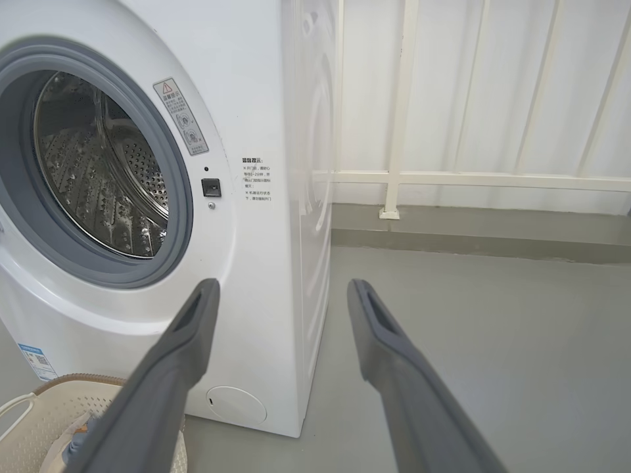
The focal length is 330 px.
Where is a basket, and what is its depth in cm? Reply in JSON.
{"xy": [76, 395], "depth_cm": 55.5}
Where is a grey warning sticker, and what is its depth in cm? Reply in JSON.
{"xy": [166, 87], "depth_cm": 33.2}
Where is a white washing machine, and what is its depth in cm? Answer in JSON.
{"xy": [35, 94], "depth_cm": 44.8}
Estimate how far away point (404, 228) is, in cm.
114.6
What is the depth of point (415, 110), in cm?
106.1
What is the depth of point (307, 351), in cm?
54.1
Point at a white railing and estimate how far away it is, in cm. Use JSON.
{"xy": [576, 181], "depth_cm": 97.0}
